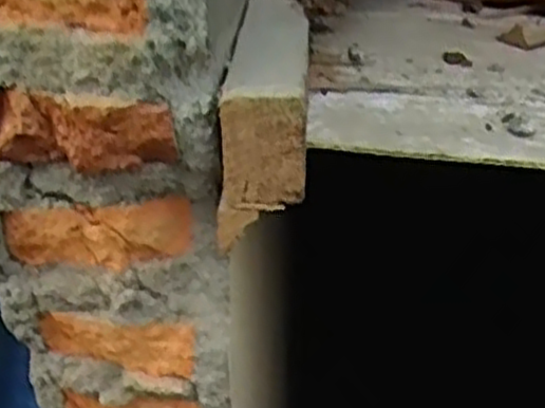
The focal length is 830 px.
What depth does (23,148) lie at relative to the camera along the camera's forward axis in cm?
43.5

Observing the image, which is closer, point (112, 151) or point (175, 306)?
point (112, 151)

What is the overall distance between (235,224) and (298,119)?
0.065 m

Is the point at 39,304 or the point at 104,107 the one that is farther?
the point at 39,304

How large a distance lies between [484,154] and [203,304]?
0.626ft

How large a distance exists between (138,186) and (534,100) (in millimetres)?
299

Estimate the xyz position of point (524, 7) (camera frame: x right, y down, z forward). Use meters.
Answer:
(0.251, -0.195, 0.826)

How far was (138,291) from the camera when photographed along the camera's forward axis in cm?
47.2

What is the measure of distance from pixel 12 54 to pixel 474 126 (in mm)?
290

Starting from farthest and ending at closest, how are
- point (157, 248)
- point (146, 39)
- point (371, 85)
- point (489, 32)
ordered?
point (489, 32)
point (371, 85)
point (157, 248)
point (146, 39)

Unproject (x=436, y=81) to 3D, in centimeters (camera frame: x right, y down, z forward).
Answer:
(12.1, -9.0, 61.2)

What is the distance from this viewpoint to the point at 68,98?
40.8cm

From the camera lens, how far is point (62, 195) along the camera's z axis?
448 mm

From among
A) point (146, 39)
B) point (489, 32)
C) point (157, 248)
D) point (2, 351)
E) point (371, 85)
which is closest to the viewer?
point (146, 39)

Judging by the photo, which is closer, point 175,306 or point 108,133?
point 108,133

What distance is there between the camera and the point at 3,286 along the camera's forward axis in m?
0.481

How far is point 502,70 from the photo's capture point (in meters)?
0.640

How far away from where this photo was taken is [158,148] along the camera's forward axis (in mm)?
424

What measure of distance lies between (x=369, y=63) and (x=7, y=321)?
1.057 ft

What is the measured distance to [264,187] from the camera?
414 mm

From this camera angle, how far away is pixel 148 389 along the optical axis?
0.502 meters

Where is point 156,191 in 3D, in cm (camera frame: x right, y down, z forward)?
(-6.3, -0.7, 45.4)

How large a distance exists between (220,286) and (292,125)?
14.0 cm
